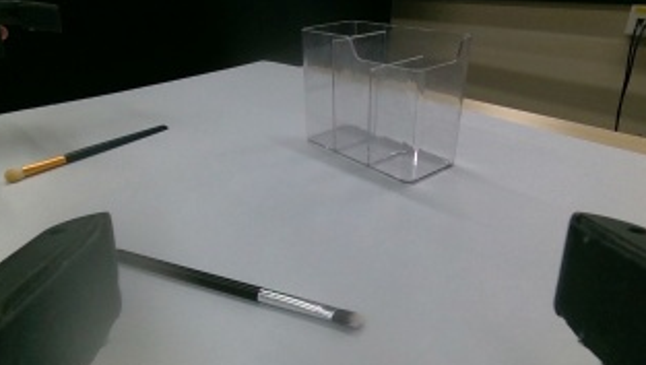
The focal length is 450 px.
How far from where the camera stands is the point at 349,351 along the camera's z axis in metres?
0.197

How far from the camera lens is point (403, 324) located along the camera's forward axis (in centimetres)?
21.1

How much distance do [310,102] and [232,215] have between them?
5.59 inches

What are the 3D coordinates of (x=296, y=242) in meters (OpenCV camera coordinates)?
(-0.017, 0.037, 0.274)

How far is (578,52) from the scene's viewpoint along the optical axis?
4.452ft

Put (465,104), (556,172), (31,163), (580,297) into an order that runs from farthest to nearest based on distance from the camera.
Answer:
(465,104) → (31,163) → (556,172) → (580,297)

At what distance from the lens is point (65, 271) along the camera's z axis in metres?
0.068

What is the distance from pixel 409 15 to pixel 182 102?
133.4 cm

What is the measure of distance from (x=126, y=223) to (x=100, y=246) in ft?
0.770

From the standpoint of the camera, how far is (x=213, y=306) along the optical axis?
224 mm

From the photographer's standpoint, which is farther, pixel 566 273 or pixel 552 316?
pixel 552 316

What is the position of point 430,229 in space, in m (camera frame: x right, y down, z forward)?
(0.067, 0.030, 0.284)

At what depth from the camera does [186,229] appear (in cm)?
28.8

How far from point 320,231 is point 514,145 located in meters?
0.213

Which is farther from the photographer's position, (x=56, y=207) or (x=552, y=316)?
(x=56, y=207)

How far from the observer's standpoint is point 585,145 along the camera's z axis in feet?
1.306

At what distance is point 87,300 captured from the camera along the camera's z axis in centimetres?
7.4

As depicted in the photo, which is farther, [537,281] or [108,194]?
[108,194]

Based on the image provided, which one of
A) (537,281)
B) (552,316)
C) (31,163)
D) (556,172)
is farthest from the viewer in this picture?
(31,163)

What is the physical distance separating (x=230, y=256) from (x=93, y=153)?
21.9 cm

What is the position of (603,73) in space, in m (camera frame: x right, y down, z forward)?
(0.799, -0.311, 1.337)

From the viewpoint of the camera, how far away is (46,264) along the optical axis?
0.065 metres

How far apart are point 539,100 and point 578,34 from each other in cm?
21.5
